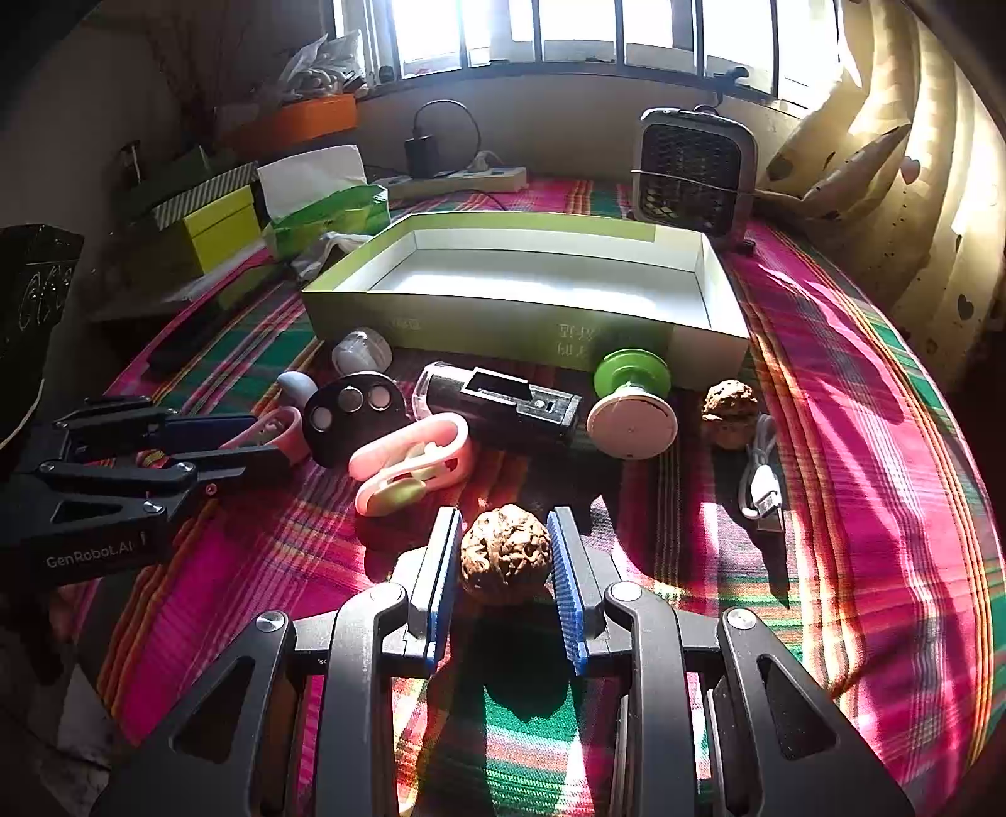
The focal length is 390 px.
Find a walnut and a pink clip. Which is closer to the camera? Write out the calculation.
Walnut: pixel (504, 548), depth ≈ 10.1 cm
Pink clip: pixel (407, 464), depth ≈ 13.2 cm
Compare the depths: 10.1 < 13.2
Closer: walnut
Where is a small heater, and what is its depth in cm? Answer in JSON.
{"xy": [693, 177], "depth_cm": 26.0}
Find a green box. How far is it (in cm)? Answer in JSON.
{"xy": [539, 288], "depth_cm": 24.4}
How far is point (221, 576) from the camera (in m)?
0.118
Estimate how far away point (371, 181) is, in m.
0.526
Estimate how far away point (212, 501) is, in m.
0.143
